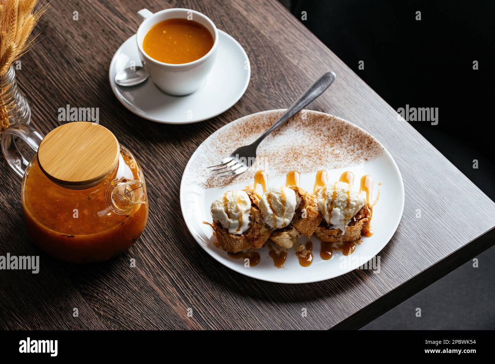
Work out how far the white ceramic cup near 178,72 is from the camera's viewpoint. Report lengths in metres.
0.839 metres.

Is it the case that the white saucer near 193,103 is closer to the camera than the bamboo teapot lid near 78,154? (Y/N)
N.

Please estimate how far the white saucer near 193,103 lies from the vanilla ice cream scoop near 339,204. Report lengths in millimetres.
236 millimetres.

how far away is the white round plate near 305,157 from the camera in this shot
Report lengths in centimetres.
85.2 centimetres.

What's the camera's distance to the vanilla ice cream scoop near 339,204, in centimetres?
76.4 centimetres.

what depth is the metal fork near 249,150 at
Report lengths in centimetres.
85.0 centimetres.

